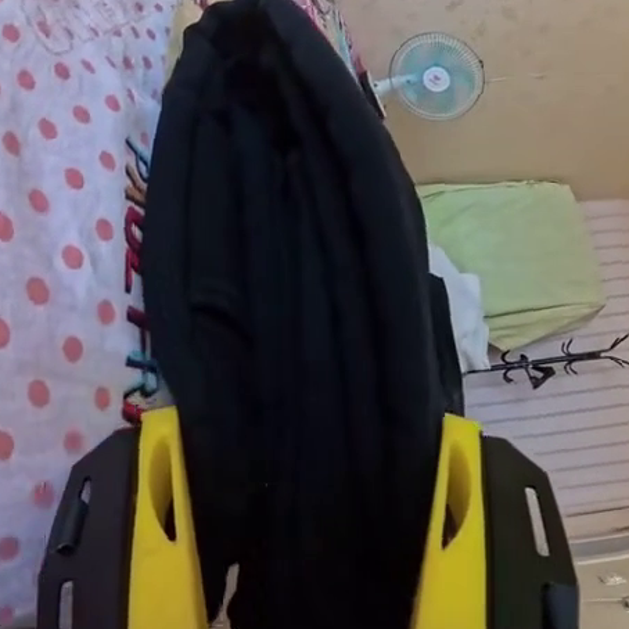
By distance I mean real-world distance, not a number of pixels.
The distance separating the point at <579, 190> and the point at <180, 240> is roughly 10 feet.
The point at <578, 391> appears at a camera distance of 7 feet.
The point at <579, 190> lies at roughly 8 feet from the camera.
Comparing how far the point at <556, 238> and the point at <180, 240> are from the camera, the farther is the point at <556, 238>.
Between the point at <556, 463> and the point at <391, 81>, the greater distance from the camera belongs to the point at <556, 463>.
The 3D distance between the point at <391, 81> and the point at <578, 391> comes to 7 feet.
